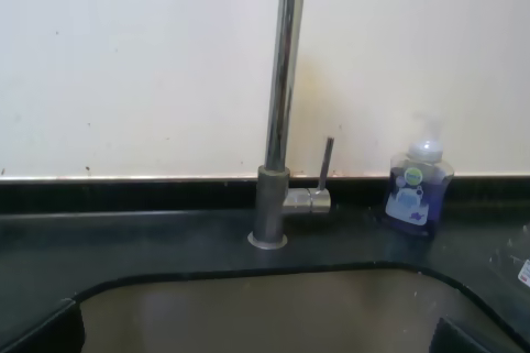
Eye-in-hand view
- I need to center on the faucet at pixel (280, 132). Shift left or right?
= right
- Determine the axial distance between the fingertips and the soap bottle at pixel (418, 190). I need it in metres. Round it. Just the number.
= 0.36
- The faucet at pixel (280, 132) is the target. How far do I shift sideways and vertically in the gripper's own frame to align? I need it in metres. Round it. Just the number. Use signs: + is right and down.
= (0.02, 0.05)
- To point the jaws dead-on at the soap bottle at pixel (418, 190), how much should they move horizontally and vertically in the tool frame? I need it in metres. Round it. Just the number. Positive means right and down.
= (0.21, 0.14)
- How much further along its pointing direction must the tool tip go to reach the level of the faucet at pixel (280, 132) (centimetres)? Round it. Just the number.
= 32
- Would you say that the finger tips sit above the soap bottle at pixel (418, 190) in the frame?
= no
